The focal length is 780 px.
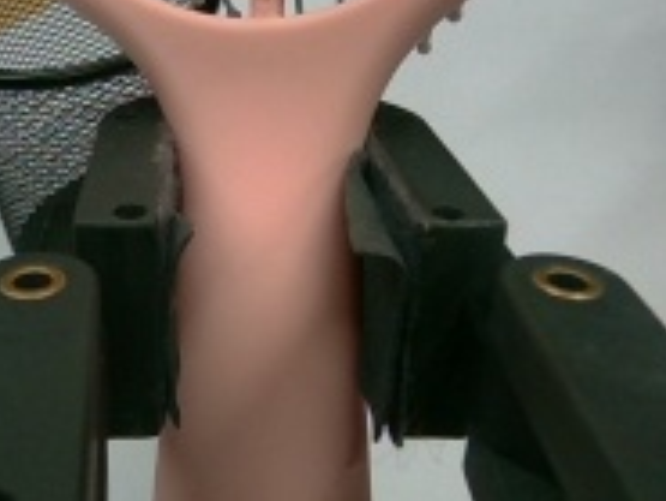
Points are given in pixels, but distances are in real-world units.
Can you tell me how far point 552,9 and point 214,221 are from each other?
0.392 m

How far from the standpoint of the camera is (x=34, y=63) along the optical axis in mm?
253

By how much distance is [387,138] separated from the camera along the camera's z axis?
0.084m

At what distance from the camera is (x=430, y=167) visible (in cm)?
7.9

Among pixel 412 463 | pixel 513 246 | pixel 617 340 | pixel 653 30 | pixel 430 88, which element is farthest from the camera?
pixel 653 30

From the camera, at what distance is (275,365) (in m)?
0.079

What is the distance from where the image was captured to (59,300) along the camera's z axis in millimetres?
61

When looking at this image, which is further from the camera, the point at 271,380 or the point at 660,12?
the point at 660,12

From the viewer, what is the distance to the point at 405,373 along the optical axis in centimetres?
7.5

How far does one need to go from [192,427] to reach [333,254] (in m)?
0.023

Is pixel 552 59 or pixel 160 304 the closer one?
pixel 160 304

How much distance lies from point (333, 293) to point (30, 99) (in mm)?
157

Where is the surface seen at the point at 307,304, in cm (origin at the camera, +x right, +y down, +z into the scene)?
(-0.3, 0.5, 7.9)

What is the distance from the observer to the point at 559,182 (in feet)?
1.045

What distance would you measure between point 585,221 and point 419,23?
0.238 metres

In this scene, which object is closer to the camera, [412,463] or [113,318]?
[113,318]

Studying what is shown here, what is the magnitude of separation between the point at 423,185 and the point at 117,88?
0.526 feet

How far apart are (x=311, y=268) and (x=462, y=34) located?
1.158 ft

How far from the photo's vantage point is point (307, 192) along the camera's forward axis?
80 millimetres

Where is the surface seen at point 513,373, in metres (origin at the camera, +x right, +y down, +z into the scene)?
(0.014, 0.010, 0.068)

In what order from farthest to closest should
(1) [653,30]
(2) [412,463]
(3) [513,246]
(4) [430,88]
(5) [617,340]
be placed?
1. (1) [653,30]
2. (4) [430,88]
3. (3) [513,246]
4. (2) [412,463]
5. (5) [617,340]

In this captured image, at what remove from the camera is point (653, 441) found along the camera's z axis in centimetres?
5.6

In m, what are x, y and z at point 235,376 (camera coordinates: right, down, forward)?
(-0.010, 0.013, 0.079)
